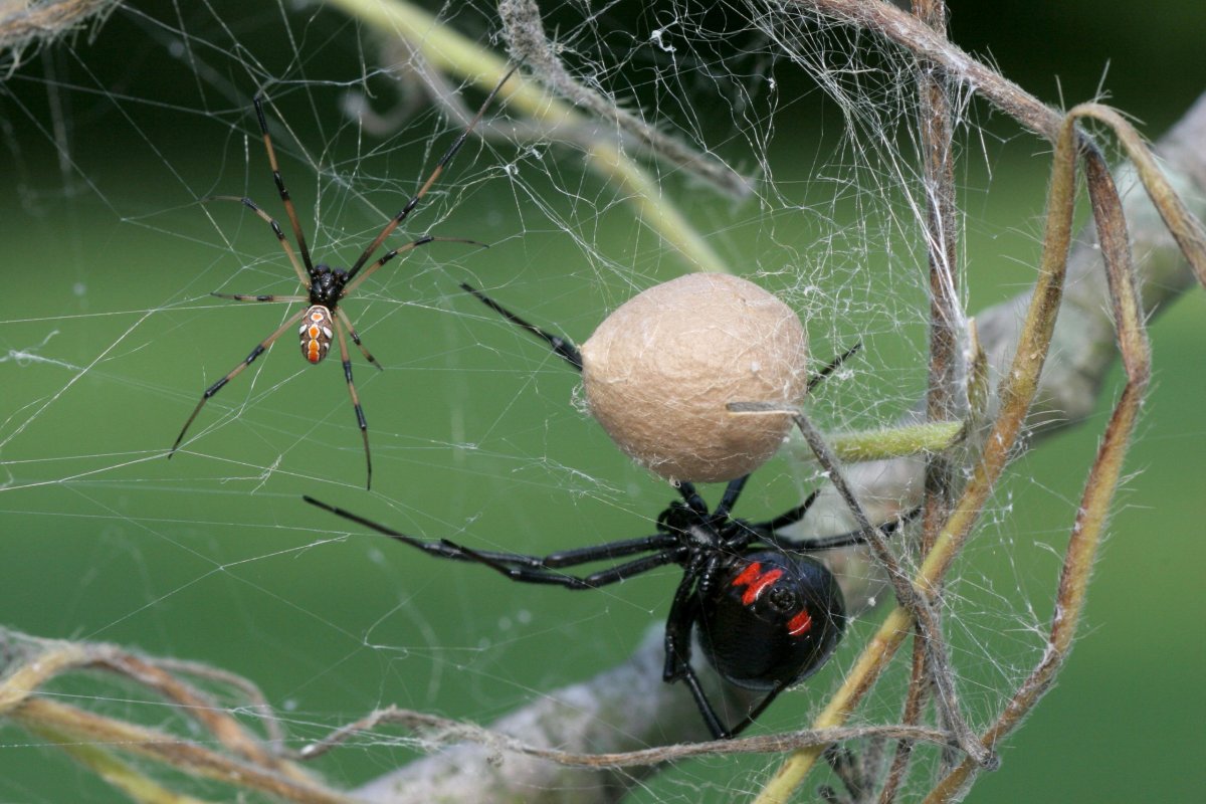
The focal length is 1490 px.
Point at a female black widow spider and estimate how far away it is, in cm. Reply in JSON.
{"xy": [714, 591], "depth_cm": 8.6}
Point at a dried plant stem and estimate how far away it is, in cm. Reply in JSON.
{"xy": [611, 760], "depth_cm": 6.9}
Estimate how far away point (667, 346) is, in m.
0.066
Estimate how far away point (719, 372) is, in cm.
6.6
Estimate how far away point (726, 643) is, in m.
0.083
